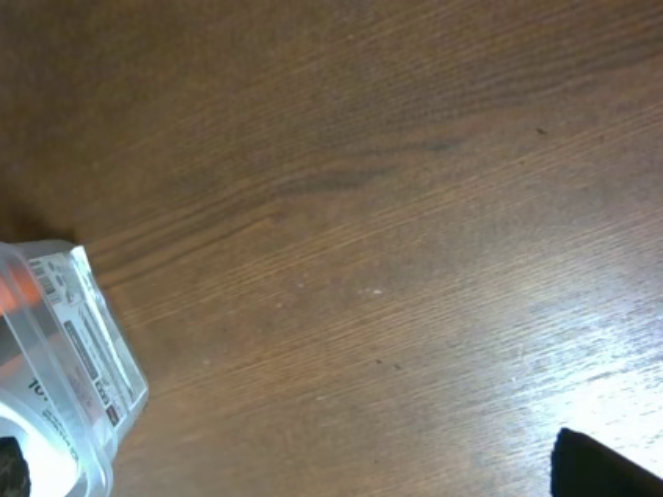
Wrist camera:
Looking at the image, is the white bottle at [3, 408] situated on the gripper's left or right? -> Going by the photo, left.
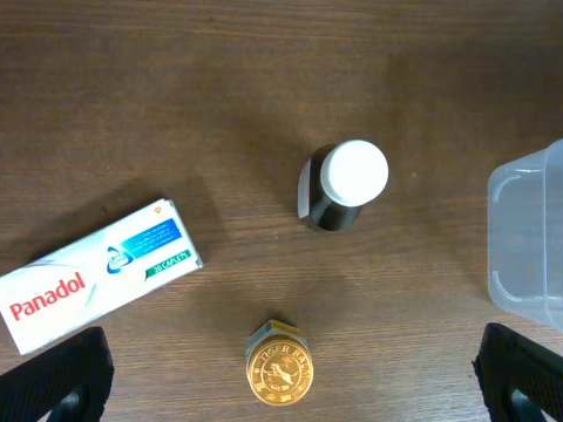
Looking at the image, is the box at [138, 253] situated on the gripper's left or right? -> Going by the photo, left.
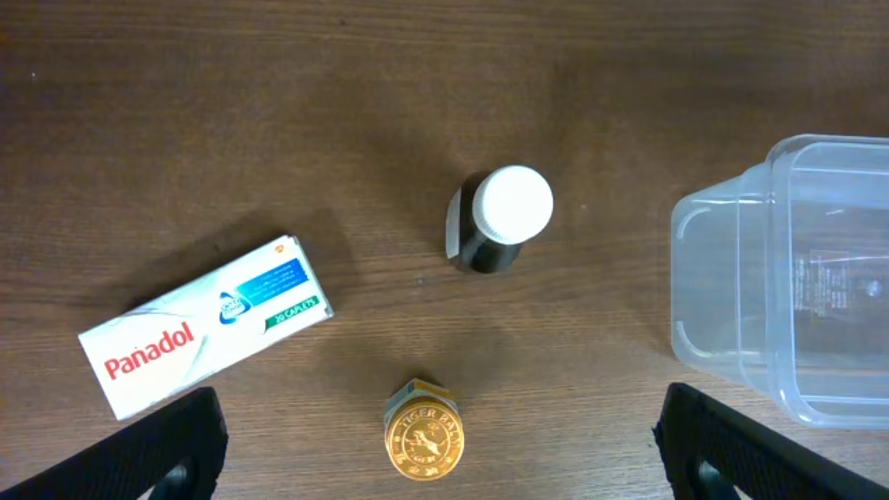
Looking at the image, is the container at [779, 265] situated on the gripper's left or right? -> Going by the photo, right.
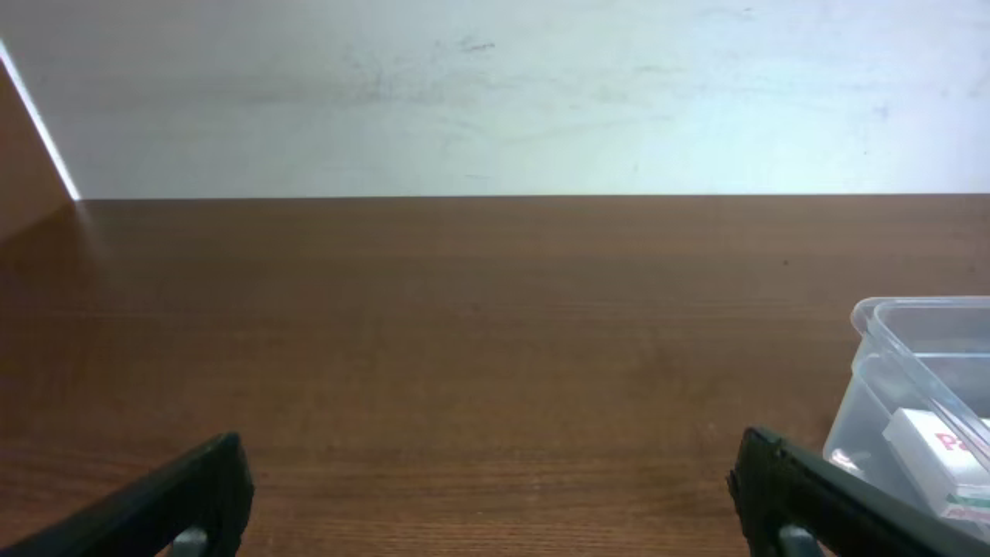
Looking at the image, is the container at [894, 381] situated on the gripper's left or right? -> Going by the photo, right.
